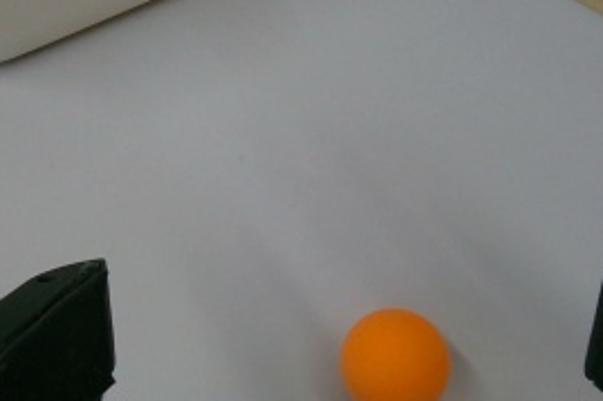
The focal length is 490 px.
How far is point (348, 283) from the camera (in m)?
0.222
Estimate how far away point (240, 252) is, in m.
0.233
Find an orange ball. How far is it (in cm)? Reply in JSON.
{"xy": [393, 366], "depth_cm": 17.1}
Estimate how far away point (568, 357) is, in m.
0.200
